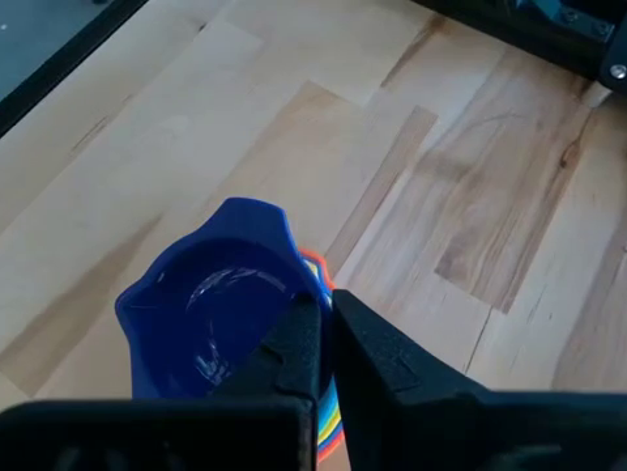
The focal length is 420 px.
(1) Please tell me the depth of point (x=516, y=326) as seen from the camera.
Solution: about 9.1 inches
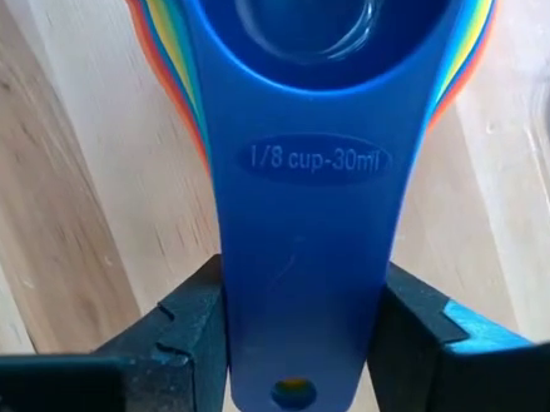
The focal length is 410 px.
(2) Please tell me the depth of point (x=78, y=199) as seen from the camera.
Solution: about 5.7 inches
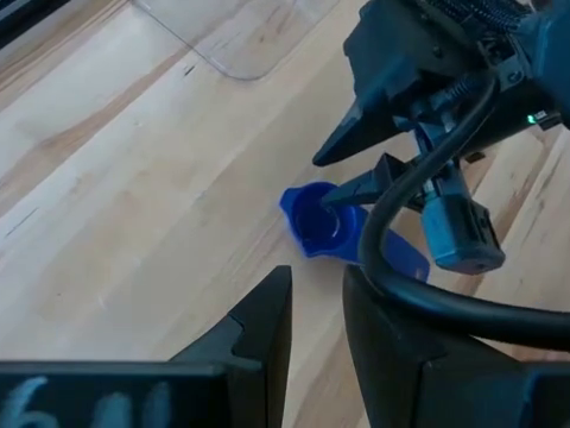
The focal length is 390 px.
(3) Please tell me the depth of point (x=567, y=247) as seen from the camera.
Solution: about 13.8 inches
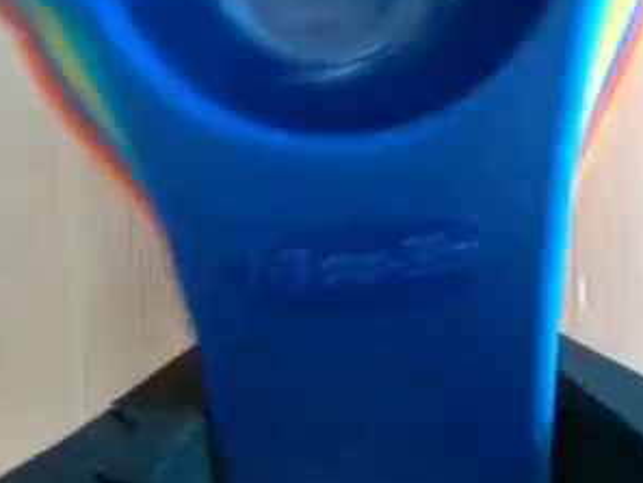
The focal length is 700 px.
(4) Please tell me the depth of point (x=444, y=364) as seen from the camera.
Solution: about 2.8 inches
